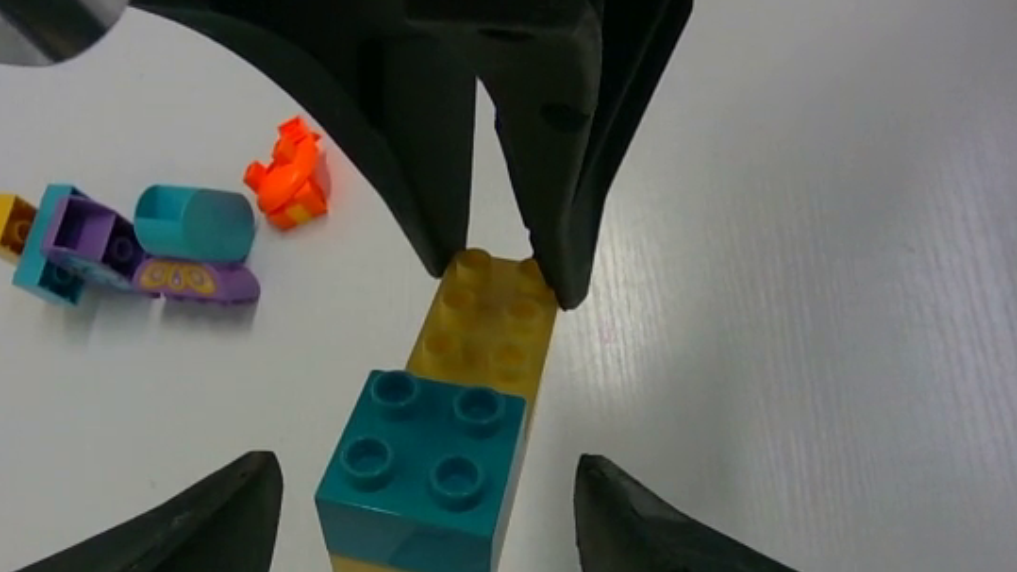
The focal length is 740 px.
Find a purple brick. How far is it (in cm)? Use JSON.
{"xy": [89, 238], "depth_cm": 40.0}
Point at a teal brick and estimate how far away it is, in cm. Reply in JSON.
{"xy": [38, 276], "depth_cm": 40.3}
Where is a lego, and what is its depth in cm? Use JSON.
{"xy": [185, 223], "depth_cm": 37.2}
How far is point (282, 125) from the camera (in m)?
0.426
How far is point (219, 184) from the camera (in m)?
0.446
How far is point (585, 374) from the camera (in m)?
0.349
